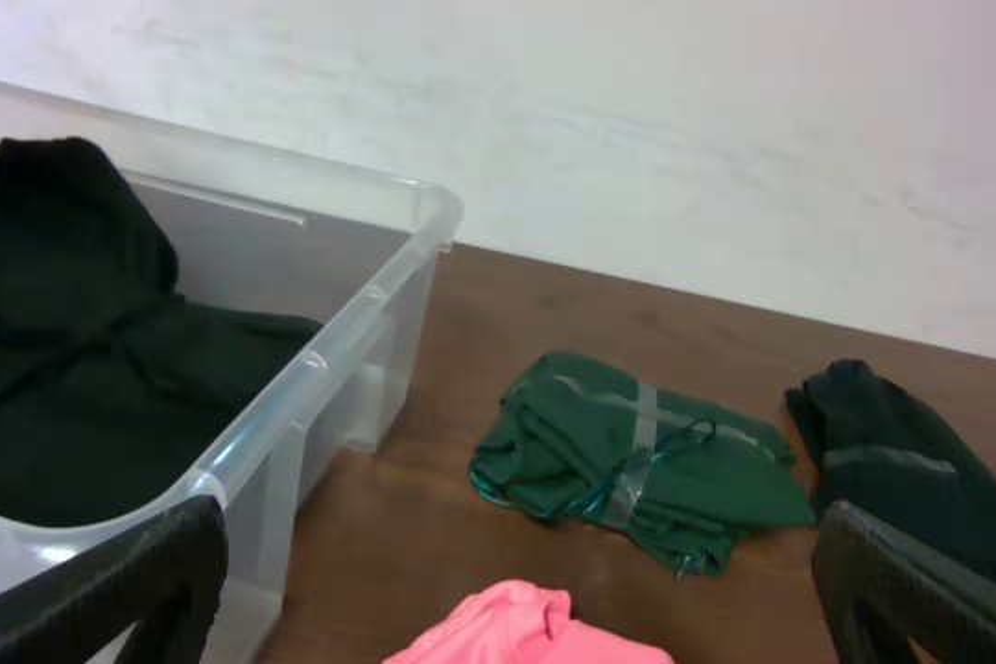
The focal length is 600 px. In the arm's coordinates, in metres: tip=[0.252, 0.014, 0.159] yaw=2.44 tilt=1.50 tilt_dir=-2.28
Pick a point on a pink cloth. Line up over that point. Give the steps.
Pink cloth: pixel (506, 624)
Spot straight below the gripper: below the image
Gap right in the image ~ 0.013 m
Gap up in the image ~ 0.083 m
Image right, in the arm's axes = (cos(yaw), sin(yaw)) = (cos(2.44), sin(2.44)) = (-0.764, 0.645)
Image up, in the arm's axes = (-sin(yaw), cos(yaw)) = (-0.645, -0.764)
Move = gap right * image right + gap up * image up = 0.013 * (-0.764, 0.645) + 0.083 * (-0.645, -0.764) = (-0.063, -0.055) m
Target = tip + move = (0.252, 0.014) + (-0.063, -0.055) = (0.189, -0.041) m
Distance to move = sqrt((-0.063)**2 + (-0.055)**2) = 0.084 m
Lined up to begin with (within 0.02 m)? 0.084 >= 0.02, so no
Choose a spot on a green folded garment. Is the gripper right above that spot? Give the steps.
Green folded garment: pixel (644, 462)
Spot straight below the gripper: below the image
Gap right in the image ~ 0.082 m
Gap up in the image ~ 0.176 m
Image right, in the arm's axes = (cos(yaw), sin(yaw)) = (cos(2.44), sin(2.44)) = (-0.764, 0.645)
Image up, in the arm's axes = (-sin(yaw), cos(yaw)) = (-0.645, -0.764)
Move = gap right * image right + gap up * image up = 0.082 * (-0.764, 0.645) + 0.176 * (-0.645, -0.764) = (-0.176, -0.082) m
Target = tip + move = (0.252, 0.014) + (-0.176, -0.082) = (0.076, -0.068) m
Distance to move = sqrt((-0.176)**2 + (-0.082)**2) = 0.194 m
Lined up (within 0.02 m)? 0.194 >= 0.02, so no
